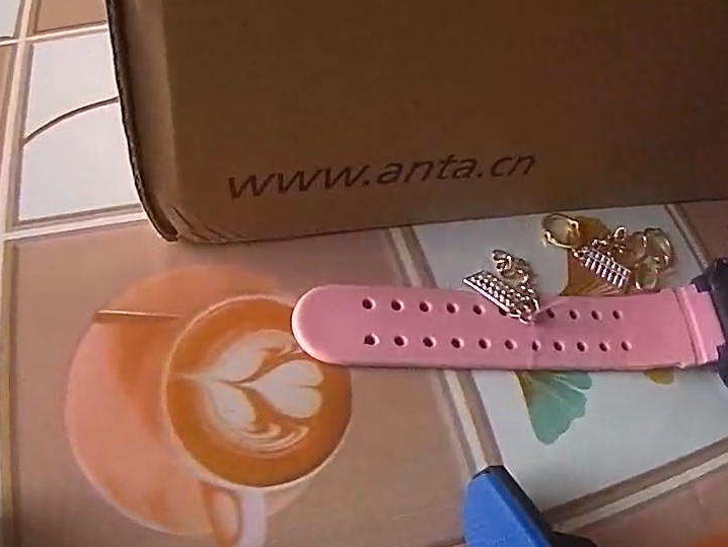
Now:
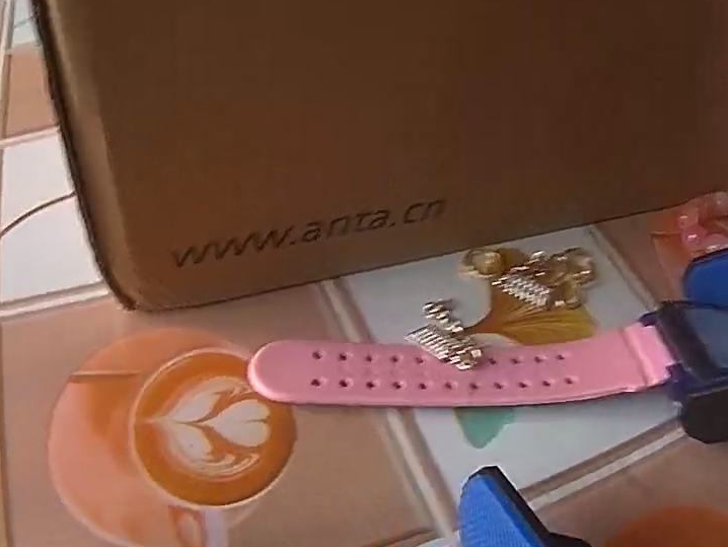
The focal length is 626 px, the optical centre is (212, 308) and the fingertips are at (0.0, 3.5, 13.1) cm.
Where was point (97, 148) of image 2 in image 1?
[154, 46]
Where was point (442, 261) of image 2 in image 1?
[522, 222]
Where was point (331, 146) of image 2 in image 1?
[428, 75]
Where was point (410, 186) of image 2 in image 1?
[501, 136]
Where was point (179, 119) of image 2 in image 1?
[259, 17]
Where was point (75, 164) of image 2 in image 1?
[123, 64]
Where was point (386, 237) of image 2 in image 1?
[469, 190]
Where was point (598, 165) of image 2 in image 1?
[692, 143]
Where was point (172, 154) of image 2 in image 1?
[244, 60]
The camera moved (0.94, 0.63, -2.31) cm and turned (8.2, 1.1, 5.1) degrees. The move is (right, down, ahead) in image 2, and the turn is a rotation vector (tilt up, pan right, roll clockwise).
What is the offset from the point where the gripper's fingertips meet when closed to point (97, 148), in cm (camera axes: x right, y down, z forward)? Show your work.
Same point in image 1: (154, 46)
Lens distortion: significant, but it mostly cancels in the depth
Without the rotation = (154, 46) rotated by (-8.2, -1.1, -5.1) degrees = (127, 152)
Shift in x = 127 - 97 = 30 px
Pixels from centre = 127 - 212 = -85 px
Depth = (focal length * move right - pixels from centre * move ahead) / shift = (626 * 0.94 - (-85) * (-2.31)) / 30 = (588.44 - 196.35) / 30 = 392.09 / 30 = 13.1 cm
Right of the camera ~ -2.5 cm
Down from the camera ~ -3.5 cm
From the fingertips = (right, down, depth) - fingertips = (-2.5, -3.5, 13.1) - (0.0, 3.5, 13.1) = (-2.5, -7.0, 0.0) cm
Between the fingers? no
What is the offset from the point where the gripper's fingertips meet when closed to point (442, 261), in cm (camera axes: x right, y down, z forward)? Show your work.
Same point in image 1: (522, 222)
Lens distortion: too large to triangulate
Depth by eye ~ 18.4 cm
Right of the camera ~ 7.1 cm
Down from the camera ~ -1.5 cm
From the fingertips = (right, down, depth) - fingertips = (7.1, -1.5, 18.4) - (0.0, 3.5, 13.1) = (7.1, -5.0, 5.3) cm
Between the fingers? no
